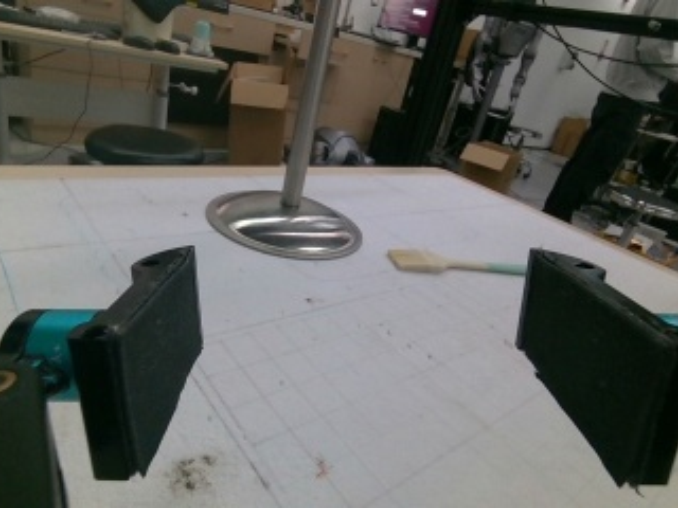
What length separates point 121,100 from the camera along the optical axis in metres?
1.86

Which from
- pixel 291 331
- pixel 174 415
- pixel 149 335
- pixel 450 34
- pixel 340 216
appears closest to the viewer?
pixel 149 335

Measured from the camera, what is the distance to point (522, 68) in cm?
351.6

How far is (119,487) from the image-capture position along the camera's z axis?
17.1 centimetres

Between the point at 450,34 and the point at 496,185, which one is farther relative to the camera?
the point at 496,185

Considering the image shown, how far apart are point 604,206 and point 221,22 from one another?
2.45 meters

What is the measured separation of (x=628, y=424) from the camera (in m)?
0.07

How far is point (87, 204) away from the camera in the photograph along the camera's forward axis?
0.38 meters

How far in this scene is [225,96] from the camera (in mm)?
2557

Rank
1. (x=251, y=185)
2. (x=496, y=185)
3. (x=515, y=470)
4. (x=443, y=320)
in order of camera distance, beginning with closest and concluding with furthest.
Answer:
1. (x=515, y=470)
2. (x=443, y=320)
3. (x=251, y=185)
4. (x=496, y=185)

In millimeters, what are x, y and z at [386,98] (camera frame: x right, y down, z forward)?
(358, -1184, 3513)

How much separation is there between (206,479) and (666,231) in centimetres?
369.2

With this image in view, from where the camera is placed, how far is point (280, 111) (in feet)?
7.59

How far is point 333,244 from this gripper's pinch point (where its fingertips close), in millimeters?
296

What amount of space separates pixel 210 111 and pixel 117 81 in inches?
24.92

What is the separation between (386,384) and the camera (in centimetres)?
26.5

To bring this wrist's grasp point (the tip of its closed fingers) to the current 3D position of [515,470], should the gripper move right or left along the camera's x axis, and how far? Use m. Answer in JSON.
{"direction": "right", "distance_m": 0.083}

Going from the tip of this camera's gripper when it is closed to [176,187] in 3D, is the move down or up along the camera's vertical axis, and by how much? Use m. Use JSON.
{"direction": "up", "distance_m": 0.075}

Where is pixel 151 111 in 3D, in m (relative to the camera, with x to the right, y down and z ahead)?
(-0.809, -0.617, 1.937)

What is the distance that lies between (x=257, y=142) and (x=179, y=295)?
239.0cm

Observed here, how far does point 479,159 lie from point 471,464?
299.0 centimetres

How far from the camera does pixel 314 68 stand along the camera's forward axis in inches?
14.93

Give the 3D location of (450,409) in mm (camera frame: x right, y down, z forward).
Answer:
(61, 86, 258)

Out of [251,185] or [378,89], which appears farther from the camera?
[378,89]

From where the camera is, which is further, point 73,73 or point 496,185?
point 496,185

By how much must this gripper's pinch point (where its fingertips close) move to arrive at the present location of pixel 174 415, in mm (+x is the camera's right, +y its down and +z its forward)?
(-79, 67, 93)

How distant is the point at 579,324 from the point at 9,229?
0.36m
